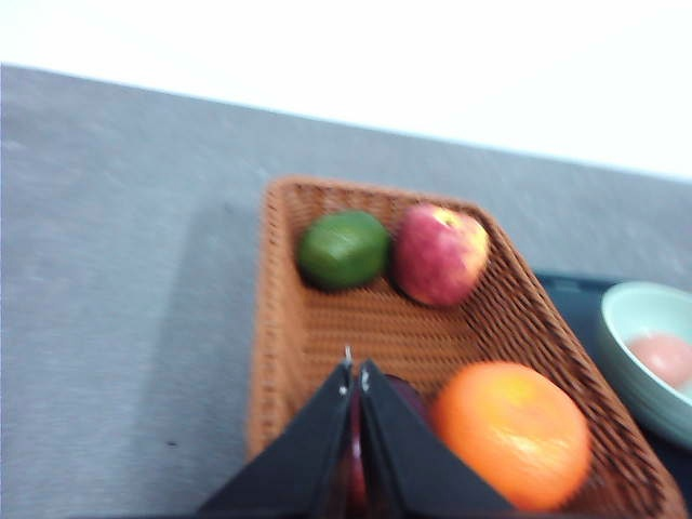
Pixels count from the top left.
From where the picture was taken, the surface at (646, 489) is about 233 millimetres away.
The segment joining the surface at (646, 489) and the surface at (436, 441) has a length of 205 millimetres.
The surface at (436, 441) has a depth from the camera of 87 millimetres.
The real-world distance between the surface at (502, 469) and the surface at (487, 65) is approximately 607 millimetres.
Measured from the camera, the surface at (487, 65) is 693 millimetres away.
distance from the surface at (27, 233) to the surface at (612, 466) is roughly 417 millimetres
